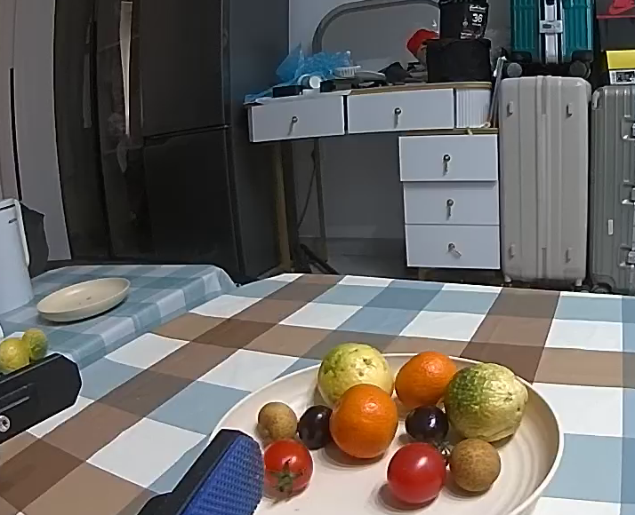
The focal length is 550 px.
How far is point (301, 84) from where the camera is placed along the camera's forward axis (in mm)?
2092

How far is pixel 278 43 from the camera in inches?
93.81

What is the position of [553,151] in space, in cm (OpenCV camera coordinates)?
(73.7, -35.0, 160.5)

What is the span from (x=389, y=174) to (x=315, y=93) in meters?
0.57

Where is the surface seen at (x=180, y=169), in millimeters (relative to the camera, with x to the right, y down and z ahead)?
(-612, -379, 2326)

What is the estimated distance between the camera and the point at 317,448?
316 millimetres

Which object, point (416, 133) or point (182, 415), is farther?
point (416, 133)

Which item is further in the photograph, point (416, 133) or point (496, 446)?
point (416, 133)

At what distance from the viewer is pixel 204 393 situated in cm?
41.6

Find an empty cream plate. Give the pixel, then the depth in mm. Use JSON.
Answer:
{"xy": [84, 298], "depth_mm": 1007}

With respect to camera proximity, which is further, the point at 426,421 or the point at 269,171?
the point at 269,171

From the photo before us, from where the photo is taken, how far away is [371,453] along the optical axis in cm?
28.8

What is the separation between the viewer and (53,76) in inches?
108.05

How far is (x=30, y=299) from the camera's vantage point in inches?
43.68

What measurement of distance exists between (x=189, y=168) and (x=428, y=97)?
1066 mm

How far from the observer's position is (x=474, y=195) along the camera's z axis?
5.853 feet

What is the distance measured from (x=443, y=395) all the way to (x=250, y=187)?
6.666 ft

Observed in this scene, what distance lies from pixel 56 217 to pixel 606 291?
2894 mm
